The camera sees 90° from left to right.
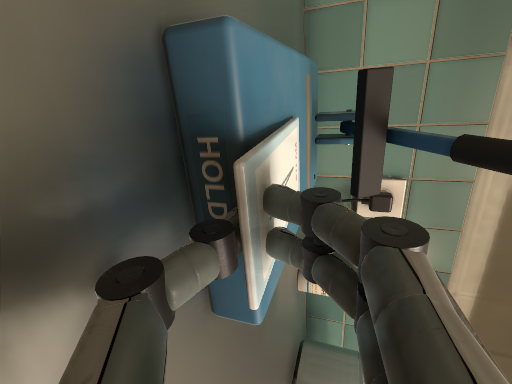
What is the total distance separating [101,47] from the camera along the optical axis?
0.094 meters

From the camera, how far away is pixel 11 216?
72 millimetres

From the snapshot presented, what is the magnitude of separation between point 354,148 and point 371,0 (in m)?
0.288

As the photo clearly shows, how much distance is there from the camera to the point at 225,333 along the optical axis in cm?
21.2

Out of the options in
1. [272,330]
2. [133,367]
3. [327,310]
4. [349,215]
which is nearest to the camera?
[133,367]

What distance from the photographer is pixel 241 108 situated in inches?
4.78

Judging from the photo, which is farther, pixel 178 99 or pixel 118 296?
pixel 178 99

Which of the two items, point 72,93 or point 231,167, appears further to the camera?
point 231,167

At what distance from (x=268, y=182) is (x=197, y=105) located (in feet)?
0.167

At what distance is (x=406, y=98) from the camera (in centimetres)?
44.1

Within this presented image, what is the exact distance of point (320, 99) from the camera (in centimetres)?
48.6

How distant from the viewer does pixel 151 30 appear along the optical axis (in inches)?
4.61

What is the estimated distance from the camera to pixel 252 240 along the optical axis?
104 millimetres

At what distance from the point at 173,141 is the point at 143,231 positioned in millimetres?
49

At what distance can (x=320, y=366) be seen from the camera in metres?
0.528

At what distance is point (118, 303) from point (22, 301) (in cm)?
3.1

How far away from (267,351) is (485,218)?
467 mm

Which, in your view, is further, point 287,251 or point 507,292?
point 507,292

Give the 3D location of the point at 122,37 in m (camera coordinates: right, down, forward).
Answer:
(-0.053, -0.062, 0.103)

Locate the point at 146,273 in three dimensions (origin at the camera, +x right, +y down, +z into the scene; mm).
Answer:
(-34, 26, 81)

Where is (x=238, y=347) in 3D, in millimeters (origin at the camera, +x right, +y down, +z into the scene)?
(-16, 146, 242)

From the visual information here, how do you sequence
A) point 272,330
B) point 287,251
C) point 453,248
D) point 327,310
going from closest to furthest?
point 287,251 → point 272,330 → point 453,248 → point 327,310

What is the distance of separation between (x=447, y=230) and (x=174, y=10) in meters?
0.578
